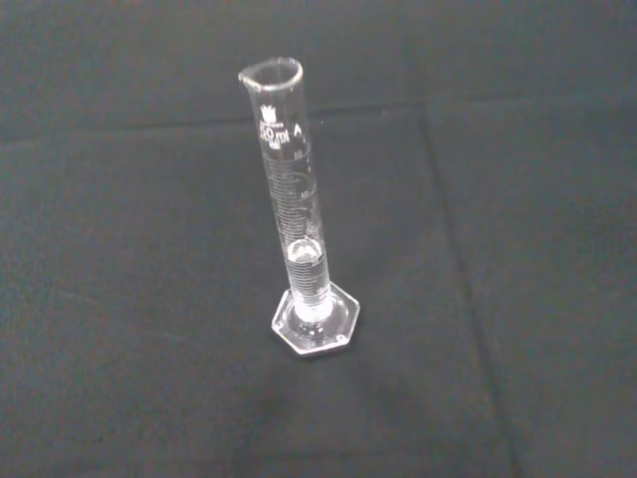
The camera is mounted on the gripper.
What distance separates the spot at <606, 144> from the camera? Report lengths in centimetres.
52.7 cm
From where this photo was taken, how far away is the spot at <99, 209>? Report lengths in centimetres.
52.7 cm
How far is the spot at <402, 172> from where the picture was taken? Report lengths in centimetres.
52.5 cm
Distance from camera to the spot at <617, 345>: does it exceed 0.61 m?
no
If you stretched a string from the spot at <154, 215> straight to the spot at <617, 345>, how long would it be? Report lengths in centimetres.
36.3 cm
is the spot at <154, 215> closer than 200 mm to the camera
no
